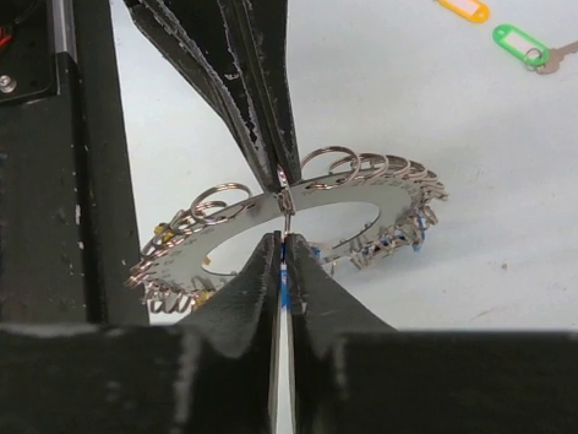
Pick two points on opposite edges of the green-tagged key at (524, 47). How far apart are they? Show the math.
Physical size: about 5.0 cm
Endpoints: (495, 27), (546, 62)
Size in the image = sqrt((546 - 495)^2 + (62 - 27)^2) = 62 px
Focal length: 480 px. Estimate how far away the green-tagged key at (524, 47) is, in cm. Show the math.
Depth = focal length * physical size / size in the image = 480 * 5.0 / 62 = 38.7 cm
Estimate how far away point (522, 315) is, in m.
0.320
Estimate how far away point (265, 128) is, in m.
0.141
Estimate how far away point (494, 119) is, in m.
0.372
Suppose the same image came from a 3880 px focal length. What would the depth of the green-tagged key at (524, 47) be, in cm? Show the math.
Depth = focal length * physical size / size in the image = 3880 * 5.0 / 62 = 312.9 cm
